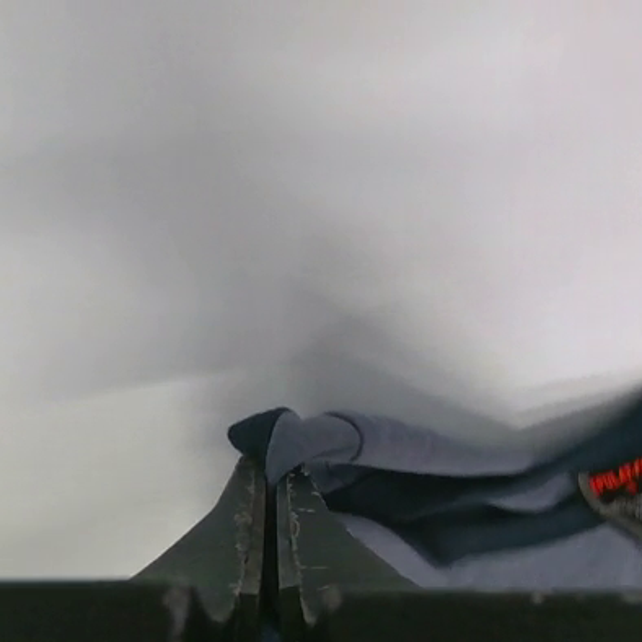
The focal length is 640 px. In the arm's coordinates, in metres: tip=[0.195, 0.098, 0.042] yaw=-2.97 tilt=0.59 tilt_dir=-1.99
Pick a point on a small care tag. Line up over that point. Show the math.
Small care tag: pixel (637, 496)
Going straight down, the gripper lands at: (226, 408)
Error right in the picture ≈ 0.153 m
Error up in the picture ≈ -0.055 m
Picture right, in the arm's axes = (cos(yaw), sin(yaw)) = (cos(-2.97), sin(-2.97)) = (-0.985, -0.171)
Picture up, in the arm's axes = (-sin(yaw), cos(yaw)) = (0.171, -0.985)
Move = error right * picture right + error up * picture up = 0.153 * (-0.985, -0.171) + (-0.055) * (0.171, -0.985) = (-0.160, 0.028) m
New position = tip + move = (0.195, 0.098) + (-0.160, 0.028) = (0.035, 0.126) m
Length of the move = sqrt((-0.160)^2 + 0.028^2) = 0.162 m
Lined up to begin with (within 0.02 m)? 0.162 >= 0.02, so no
